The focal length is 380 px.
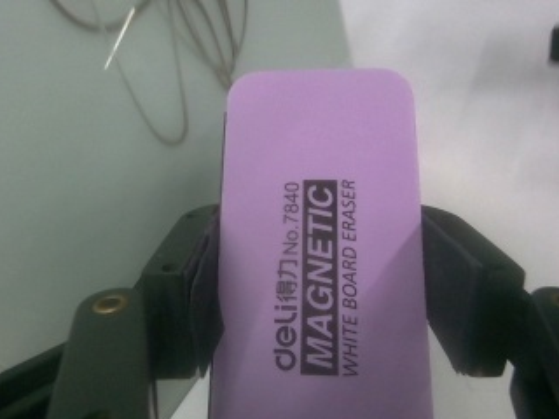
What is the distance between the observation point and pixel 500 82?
29.8cm

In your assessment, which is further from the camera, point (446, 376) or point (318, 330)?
point (446, 376)

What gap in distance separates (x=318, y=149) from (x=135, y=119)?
66 mm

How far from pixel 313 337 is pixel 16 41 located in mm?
103

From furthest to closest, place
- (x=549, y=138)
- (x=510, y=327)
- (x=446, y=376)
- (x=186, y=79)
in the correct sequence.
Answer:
(x=549, y=138) > (x=446, y=376) > (x=186, y=79) > (x=510, y=327)

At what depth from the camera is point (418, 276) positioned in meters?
0.085

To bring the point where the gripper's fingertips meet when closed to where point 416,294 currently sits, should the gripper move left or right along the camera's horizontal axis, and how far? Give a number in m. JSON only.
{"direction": "right", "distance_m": 0.021}

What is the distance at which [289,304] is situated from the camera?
0.083 meters

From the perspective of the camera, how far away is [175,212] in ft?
0.465

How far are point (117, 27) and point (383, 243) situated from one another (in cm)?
10.0

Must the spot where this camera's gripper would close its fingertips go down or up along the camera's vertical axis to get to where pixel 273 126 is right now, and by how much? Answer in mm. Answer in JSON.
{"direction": "up", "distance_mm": 28}

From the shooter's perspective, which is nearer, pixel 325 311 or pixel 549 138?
pixel 325 311

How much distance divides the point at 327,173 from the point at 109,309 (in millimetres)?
54

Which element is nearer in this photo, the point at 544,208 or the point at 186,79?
the point at 186,79

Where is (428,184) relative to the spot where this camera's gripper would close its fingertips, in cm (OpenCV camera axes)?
(8.3, -2.3, 12.2)

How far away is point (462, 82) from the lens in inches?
11.78

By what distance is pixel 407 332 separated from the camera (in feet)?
0.269

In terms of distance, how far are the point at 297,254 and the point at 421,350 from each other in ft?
0.111

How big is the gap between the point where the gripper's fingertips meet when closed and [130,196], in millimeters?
62

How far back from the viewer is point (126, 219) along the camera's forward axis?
0.126 m

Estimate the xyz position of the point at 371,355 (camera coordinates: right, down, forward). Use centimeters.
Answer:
(2.0, 3.1, 8.0)

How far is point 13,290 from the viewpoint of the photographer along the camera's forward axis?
10.3 cm

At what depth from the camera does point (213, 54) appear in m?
0.143

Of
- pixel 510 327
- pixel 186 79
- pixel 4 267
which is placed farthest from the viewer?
pixel 186 79

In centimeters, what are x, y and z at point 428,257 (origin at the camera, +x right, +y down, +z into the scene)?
(3.3, 1.1, 8.4)

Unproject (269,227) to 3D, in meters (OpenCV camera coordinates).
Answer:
(-0.002, 0.004, 0.088)

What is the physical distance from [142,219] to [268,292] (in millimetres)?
67
